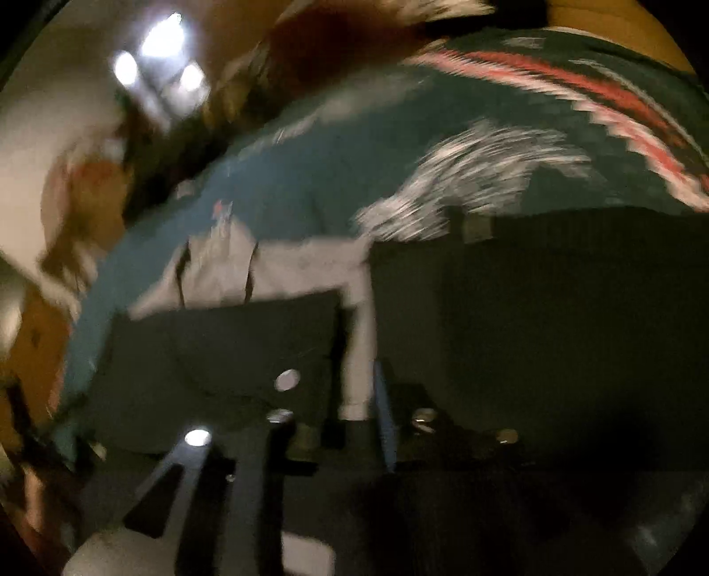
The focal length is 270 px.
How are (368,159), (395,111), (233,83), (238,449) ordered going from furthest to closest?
(233,83)
(395,111)
(368,159)
(238,449)

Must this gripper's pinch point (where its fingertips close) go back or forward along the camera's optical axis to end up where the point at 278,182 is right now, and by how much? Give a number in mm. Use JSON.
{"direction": "forward", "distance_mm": 185}

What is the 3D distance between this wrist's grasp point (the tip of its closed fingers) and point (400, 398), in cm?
4.0

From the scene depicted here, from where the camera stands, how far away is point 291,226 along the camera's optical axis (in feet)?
0.774

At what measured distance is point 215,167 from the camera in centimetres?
57.7

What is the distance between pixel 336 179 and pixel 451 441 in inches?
9.64

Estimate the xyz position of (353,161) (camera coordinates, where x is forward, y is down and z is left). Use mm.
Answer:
(258, -139, -1)

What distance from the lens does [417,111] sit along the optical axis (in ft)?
0.900

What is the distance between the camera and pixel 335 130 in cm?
35.7

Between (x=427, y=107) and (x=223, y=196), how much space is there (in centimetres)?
33.0

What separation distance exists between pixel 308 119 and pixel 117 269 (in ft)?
1.842

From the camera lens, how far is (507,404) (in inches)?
4.28

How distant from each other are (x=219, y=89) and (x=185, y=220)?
1.761 ft

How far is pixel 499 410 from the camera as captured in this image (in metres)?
0.109

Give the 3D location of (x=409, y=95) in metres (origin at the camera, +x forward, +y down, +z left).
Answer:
(0.332, -0.310, -0.087)

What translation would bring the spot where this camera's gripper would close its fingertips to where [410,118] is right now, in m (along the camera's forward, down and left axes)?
(0.139, -0.247, -0.068)

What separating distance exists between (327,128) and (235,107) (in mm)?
498

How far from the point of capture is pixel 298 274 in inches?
7.65

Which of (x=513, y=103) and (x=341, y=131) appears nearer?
(x=513, y=103)

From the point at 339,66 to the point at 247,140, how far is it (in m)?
0.567

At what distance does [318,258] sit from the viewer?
0.197 m

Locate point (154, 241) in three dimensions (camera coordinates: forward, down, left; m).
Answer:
(0.434, -0.110, 0.394)

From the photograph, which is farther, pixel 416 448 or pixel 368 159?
pixel 368 159

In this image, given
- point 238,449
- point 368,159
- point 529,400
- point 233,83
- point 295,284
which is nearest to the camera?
point 238,449

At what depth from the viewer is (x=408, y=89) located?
0.358m

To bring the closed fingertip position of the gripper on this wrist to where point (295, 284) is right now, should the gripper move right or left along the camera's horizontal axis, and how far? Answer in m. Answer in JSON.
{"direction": "left", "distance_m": 0.041}
